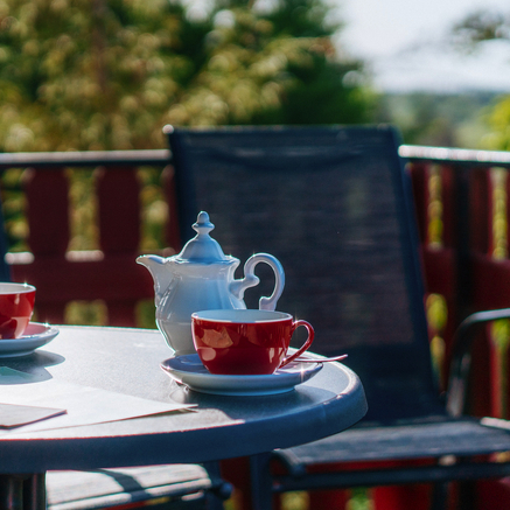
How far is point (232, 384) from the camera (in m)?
0.992
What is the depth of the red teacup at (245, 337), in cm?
100.7
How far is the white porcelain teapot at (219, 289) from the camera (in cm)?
118.1
